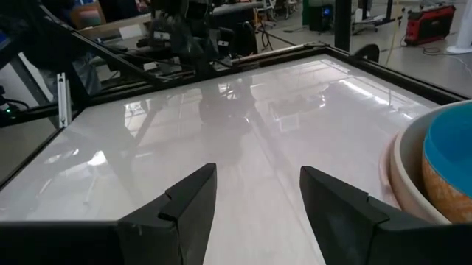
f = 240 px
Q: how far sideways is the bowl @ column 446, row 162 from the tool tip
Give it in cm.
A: 11.6 centimeters to the right
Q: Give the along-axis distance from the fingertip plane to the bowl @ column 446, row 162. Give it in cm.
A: ~3.2 centimeters
